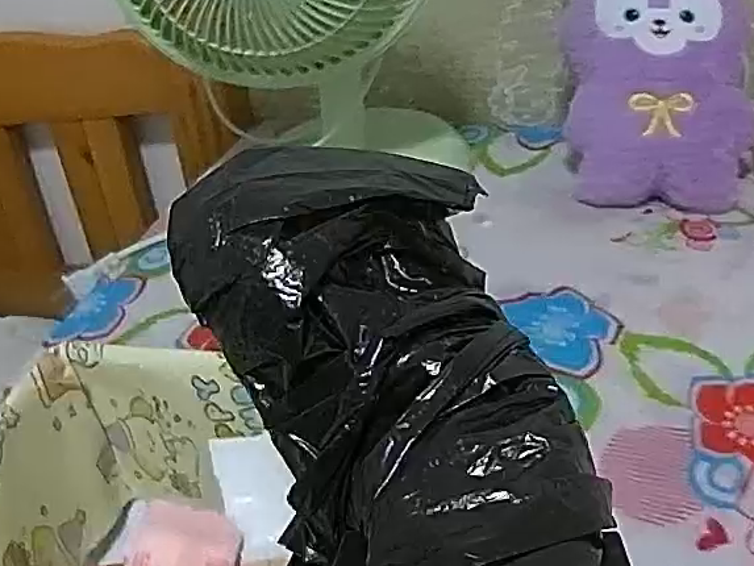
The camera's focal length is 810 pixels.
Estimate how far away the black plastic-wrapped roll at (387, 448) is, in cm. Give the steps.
Actual size ~ 4.2 cm
Endpoints: (295, 486), (555, 380)
Apparent size = sqrt((555 - 295)**2 + (486 - 380)**2) = 281 px
Depth = focal length * actual size / apparent size = 810 * 4.2 / 281 = 12.1 cm
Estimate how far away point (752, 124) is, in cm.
55.0
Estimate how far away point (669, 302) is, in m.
0.481
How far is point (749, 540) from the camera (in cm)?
33.9
